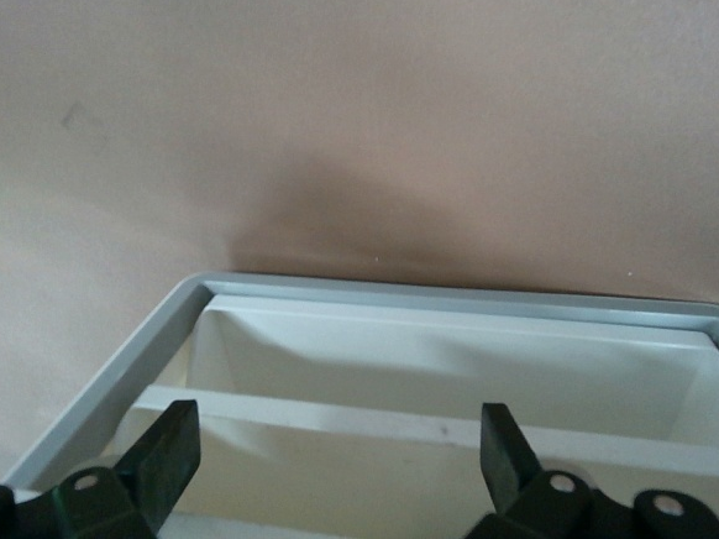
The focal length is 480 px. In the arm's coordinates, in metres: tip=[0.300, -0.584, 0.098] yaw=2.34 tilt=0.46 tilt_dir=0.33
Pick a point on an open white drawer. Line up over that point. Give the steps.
Open white drawer: at (467, 297)
Going straight down, the gripper lands at: (392, 268)
Error right in the picture ≈ 0.040 m
Error up in the picture ≈ -0.006 m
Picture right, in the arm's axes = (cos(yaw), sin(yaw)) = (cos(2.34), sin(2.34)) = (-0.696, 0.718)
Picture up, in the arm's axes = (-sin(yaw), cos(yaw)) = (-0.718, -0.696)
Move = error right · picture right + error up · picture up = 0.040 · (-0.696, 0.718) + (-0.006) · (-0.718, -0.696) = (-0.024, 0.033) m
Goal = tip + move = (0.300, -0.584) + (-0.024, 0.033) = (0.276, -0.551) m
Length of the move = √((-0.024)² + 0.033²) = 0.041 m
Already lined up (within 0.02 m)? 0.041 ≥ 0.02, so no
